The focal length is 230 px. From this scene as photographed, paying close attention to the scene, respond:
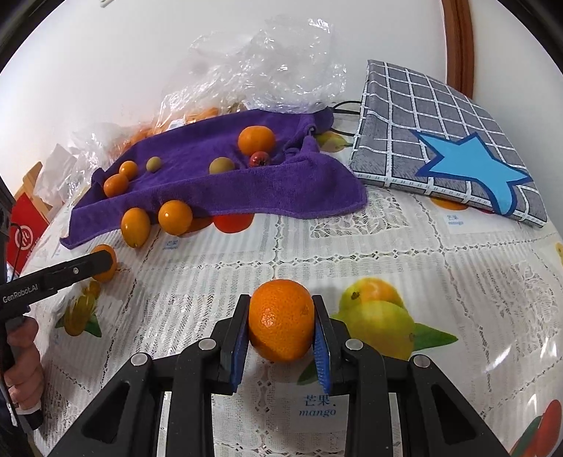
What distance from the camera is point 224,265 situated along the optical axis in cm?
16.2

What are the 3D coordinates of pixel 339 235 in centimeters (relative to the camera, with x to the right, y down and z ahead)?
(4.3, 0.5, 16.5)

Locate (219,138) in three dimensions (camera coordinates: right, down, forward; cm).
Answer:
(-10.0, -14.8, 34.1)

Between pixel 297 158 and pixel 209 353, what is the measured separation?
152 millimetres

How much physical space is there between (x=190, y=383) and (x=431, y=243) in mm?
173

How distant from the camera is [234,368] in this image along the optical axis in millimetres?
67

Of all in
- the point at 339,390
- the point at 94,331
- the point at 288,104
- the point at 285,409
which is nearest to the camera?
the point at 339,390

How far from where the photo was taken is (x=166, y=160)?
33.0cm

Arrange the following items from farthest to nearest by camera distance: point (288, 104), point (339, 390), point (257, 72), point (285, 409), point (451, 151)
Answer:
point (257, 72) → point (288, 104) → point (451, 151) → point (285, 409) → point (339, 390)

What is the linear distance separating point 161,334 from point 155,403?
84mm

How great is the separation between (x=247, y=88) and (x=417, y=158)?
314 mm

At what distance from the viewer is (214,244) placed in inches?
7.08

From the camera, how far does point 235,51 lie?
1.178ft

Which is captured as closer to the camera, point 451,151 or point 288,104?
point 451,151

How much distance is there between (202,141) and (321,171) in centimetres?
26.2

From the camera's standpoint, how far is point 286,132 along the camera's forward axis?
0.296 meters

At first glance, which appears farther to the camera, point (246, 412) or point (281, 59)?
point (281, 59)

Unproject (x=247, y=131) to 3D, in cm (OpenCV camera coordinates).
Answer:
(-4.0, -11.4, 24.7)

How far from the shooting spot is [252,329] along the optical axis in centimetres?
9.3

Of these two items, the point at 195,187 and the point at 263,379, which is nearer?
the point at 263,379

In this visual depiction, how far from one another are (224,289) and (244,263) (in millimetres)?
24

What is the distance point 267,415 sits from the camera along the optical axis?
8.4 centimetres

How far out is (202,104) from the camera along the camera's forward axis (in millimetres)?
414
